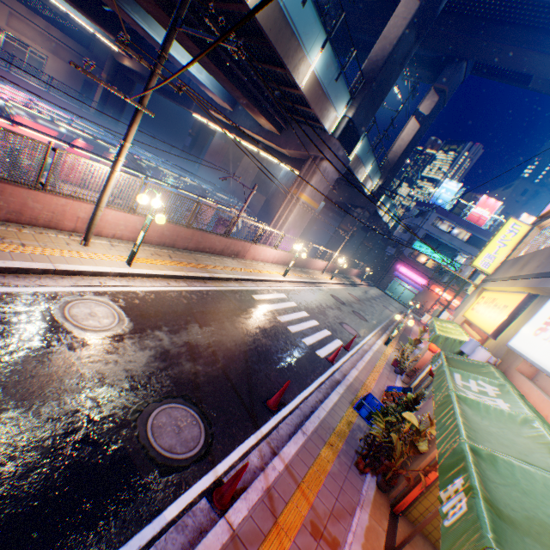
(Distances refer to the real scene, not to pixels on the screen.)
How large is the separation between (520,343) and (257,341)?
657 cm

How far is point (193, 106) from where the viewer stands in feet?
88.5

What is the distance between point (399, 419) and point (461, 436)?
449 cm

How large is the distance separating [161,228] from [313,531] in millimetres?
9736

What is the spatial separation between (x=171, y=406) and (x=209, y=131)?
1885 inches

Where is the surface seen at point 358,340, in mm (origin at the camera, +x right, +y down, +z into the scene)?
(4656, 3653, 15281)

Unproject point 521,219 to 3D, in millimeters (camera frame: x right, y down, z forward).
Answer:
(36148, -8138, 40375)

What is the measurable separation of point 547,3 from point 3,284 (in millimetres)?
33147

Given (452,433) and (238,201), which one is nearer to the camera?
(452,433)

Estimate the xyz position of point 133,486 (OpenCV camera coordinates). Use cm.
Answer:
(-195, 293, 380)

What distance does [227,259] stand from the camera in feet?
47.0

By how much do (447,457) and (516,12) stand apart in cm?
3452

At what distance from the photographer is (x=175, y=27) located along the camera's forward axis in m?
6.44

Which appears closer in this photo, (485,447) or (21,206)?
(485,447)

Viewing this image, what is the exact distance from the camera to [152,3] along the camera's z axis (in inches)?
437

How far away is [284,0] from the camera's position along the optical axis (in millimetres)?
11133

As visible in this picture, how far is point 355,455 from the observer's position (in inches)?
257

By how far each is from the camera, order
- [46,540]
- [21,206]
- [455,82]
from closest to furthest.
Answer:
[46,540] → [21,206] → [455,82]

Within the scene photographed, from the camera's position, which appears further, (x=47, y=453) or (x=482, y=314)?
(x=482, y=314)

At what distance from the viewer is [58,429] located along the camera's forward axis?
391 cm

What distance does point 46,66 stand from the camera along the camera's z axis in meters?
36.5

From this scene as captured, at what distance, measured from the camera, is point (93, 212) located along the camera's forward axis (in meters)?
8.26

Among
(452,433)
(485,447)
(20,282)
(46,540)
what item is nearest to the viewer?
(485,447)
